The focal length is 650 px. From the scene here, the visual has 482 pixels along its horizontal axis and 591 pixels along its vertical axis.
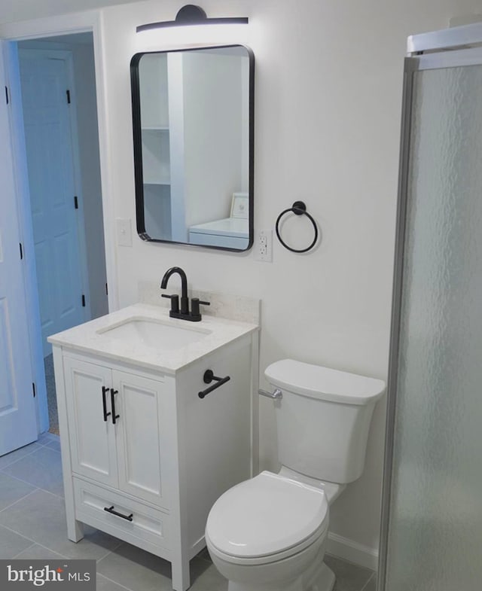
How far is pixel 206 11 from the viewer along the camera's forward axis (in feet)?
8.00

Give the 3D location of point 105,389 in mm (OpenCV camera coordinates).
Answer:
(-491, 342, 2371)

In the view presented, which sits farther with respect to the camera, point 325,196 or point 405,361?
point 325,196

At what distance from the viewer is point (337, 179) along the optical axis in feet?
7.54

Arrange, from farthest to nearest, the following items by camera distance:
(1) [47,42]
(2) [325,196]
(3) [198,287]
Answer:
1. (1) [47,42]
2. (3) [198,287]
3. (2) [325,196]

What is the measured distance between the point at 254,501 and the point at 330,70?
1473 mm

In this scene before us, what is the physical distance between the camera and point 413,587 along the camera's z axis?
1.63m

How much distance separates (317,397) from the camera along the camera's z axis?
7.38 feet

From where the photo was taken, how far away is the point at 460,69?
4.26ft

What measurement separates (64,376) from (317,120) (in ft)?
4.41

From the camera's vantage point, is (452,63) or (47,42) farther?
(47,42)

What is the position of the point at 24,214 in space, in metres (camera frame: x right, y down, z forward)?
(-1.07, -0.40, 3.22)

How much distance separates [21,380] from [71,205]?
1.57 metres

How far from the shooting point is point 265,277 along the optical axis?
255 centimetres

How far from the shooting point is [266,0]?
2.31 meters

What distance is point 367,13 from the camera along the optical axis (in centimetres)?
212

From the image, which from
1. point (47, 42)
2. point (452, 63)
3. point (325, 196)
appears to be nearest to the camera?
point (452, 63)

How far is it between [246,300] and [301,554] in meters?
1.01

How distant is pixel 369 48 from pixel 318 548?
1625 mm

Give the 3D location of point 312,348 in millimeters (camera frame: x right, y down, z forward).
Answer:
(273, 205, 2502)

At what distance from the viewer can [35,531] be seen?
2.71m

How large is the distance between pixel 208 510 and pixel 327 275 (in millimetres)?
1011

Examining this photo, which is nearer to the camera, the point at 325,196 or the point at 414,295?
the point at 414,295
